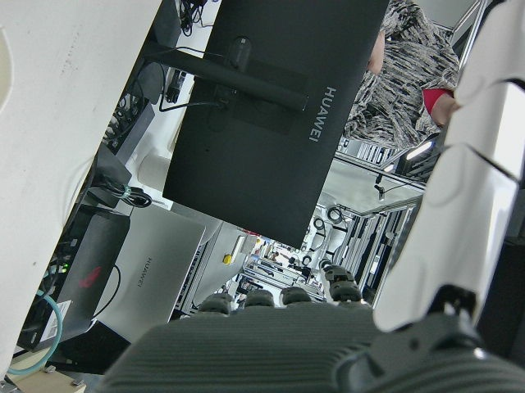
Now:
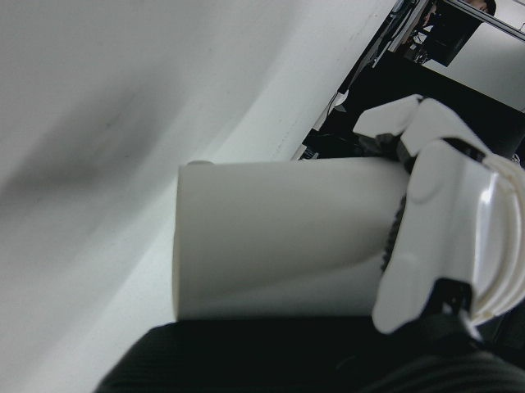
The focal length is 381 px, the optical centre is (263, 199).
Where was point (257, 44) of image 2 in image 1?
out of view
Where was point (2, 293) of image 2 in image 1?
out of view
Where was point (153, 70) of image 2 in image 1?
out of view
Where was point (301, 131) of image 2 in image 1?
[116, 46]
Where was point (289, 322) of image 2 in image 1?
out of view
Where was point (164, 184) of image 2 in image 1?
out of view
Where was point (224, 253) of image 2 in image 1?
out of view
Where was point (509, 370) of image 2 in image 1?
on the gripper
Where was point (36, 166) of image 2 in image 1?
out of view
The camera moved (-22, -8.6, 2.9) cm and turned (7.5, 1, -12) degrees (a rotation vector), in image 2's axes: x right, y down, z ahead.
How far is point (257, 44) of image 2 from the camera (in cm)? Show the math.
In image 1: out of view, so can't triangulate
Estimated depth ≈ 21.3 cm
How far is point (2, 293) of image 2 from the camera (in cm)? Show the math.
In image 1: out of view, so can't triangulate
Estimated depth ≈ 13.4 cm
